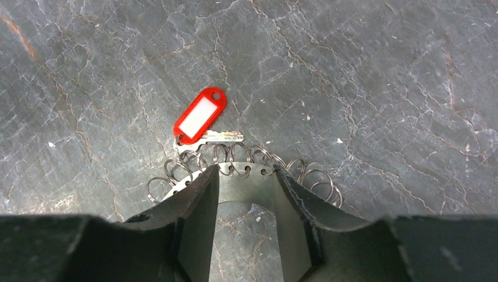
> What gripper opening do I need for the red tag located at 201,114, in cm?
The red tag located at 201,114 is roughly 2.2 centimeters across.
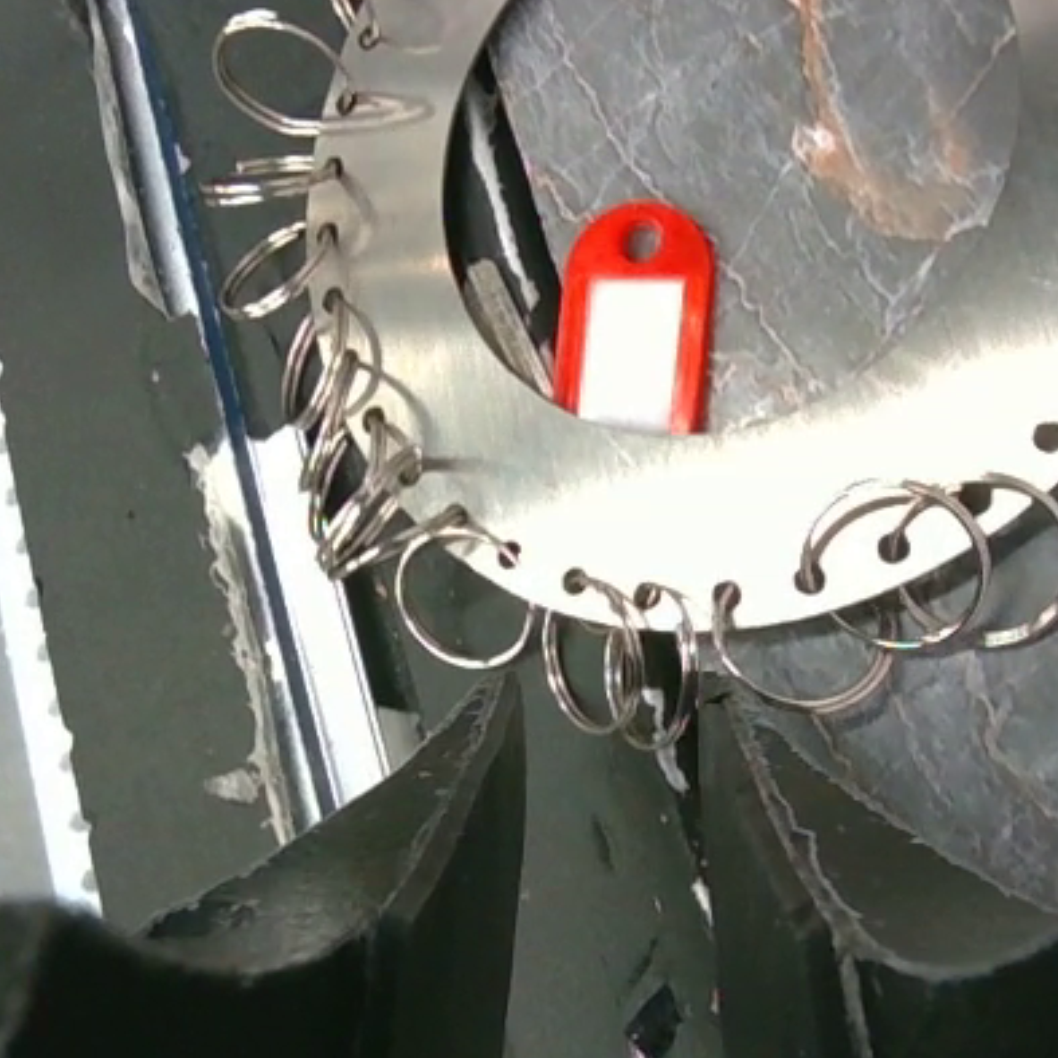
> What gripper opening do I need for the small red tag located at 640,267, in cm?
The small red tag located at 640,267 is roughly 2.2 centimeters across.
